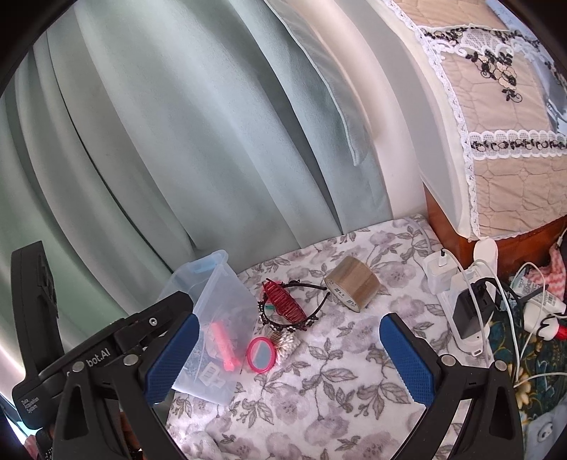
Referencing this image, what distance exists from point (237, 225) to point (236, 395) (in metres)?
0.376

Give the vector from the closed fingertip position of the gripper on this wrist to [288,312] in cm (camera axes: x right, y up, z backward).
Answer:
(0.1, -8.6, -27.3)

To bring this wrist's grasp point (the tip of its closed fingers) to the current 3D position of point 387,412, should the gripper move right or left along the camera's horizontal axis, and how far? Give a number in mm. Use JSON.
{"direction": "right", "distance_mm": 131}

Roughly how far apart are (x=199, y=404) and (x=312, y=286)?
0.356 meters

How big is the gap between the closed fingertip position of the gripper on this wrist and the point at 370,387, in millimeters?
226

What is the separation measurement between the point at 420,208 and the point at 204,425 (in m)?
0.668

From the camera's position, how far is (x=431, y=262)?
257 mm

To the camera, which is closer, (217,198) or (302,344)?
(302,344)

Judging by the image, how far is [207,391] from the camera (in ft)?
0.951

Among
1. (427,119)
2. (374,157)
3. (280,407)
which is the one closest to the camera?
(427,119)

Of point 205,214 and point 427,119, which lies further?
point 205,214

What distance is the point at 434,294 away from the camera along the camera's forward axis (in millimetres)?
291

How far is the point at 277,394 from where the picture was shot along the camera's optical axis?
302mm

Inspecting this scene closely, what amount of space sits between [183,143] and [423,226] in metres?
0.537

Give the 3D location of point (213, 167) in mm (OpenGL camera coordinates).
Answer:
(-152, 168, -409)

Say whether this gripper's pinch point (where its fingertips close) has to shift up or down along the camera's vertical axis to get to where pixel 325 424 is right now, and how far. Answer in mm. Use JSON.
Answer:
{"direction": "down", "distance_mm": 212}

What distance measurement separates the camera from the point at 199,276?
1.633 feet

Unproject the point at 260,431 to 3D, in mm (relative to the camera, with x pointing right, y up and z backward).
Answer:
(-44, -294, -255)

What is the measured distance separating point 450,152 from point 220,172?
411 mm

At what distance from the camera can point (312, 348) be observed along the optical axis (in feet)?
1.130

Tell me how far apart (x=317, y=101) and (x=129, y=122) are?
39.2 cm

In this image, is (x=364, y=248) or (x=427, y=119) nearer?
(x=427, y=119)

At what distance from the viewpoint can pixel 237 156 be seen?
39.4cm

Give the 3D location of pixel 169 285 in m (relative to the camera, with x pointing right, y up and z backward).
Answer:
(-0.288, -0.091, -0.470)

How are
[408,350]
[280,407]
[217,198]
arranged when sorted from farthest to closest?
1. [217,198]
2. [280,407]
3. [408,350]

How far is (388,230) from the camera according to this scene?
46.1 cm

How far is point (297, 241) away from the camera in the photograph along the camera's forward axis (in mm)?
535
